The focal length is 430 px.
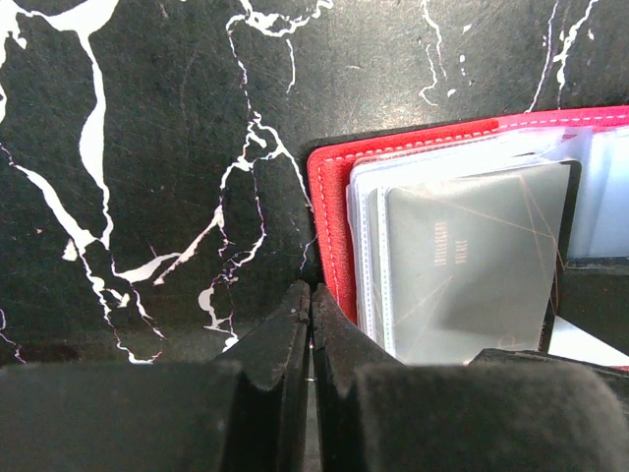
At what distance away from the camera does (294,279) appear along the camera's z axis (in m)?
0.15

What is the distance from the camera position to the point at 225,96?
116 millimetres

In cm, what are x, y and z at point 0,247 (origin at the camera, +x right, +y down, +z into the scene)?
(-9.7, 0.4, 13.0)

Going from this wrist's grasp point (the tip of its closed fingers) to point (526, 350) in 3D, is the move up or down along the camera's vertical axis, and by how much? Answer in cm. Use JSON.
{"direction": "down", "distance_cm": 2.0}

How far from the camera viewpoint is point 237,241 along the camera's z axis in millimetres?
138

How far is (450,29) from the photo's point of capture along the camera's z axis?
0.11 m

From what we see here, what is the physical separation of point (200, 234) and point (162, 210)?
0.01 m

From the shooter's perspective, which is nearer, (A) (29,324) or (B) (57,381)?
(B) (57,381)

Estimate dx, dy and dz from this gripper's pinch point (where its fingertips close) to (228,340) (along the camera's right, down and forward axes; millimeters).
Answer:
(-30, 20, 8)

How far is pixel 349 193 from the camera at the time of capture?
0.418 feet

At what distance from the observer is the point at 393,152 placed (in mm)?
127

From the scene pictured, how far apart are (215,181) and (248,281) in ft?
0.12

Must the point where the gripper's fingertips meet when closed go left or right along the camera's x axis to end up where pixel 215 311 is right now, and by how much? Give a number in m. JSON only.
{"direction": "left", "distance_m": 0.033}

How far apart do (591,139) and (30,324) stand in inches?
7.43

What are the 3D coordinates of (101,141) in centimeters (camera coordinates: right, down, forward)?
(-5.9, -2.6, 11.8)

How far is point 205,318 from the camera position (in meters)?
0.15

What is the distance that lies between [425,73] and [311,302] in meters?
0.08

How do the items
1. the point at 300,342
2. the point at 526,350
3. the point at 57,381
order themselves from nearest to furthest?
the point at 57,381, the point at 300,342, the point at 526,350

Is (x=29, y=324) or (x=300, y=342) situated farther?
(x=29, y=324)

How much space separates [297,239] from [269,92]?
4.7 centimetres

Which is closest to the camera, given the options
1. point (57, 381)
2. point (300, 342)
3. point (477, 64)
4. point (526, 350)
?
point (57, 381)

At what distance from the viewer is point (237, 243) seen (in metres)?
0.14

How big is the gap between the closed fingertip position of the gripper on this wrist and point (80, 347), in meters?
0.09

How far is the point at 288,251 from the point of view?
0.14 meters

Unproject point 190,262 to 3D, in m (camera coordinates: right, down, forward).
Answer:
(-0.041, 0.009, 0.140)

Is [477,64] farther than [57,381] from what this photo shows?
Yes
